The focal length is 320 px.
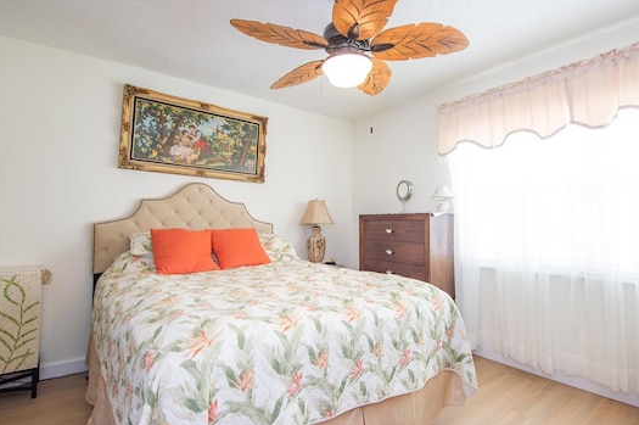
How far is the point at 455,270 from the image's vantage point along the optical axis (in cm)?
301

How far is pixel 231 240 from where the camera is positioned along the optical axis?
2661mm

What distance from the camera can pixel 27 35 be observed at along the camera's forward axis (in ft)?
7.29

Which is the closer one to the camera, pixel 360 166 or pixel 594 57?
pixel 594 57

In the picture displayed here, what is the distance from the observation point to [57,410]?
1896mm

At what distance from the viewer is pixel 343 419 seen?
1325mm

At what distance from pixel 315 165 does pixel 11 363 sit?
317 centimetres

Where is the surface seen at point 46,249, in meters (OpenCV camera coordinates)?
(-2.08, 0.28, 2.34)

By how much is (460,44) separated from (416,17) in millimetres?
596

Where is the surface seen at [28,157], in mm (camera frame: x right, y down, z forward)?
(-2187, -412, 2286)

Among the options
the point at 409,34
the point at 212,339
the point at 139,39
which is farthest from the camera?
the point at 139,39

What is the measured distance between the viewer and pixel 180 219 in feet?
9.43

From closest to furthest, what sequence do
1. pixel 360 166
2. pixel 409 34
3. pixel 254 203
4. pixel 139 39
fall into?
pixel 409 34 → pixel 139 39 → pixel 254 203 → pixel 360 166

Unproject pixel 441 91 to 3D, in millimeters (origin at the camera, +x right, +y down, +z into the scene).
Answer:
(1218, -1217, 3223)

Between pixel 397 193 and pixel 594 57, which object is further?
pixel 397 193

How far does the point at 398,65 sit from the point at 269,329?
7.92 feet

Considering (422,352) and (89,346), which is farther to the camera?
(89,346)

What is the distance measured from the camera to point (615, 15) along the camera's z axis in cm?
207

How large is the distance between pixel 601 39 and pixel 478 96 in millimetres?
811

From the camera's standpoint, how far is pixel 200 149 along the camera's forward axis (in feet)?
9.89

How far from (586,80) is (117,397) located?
3.24 m

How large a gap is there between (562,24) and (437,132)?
1239mm

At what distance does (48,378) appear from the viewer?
230 cm
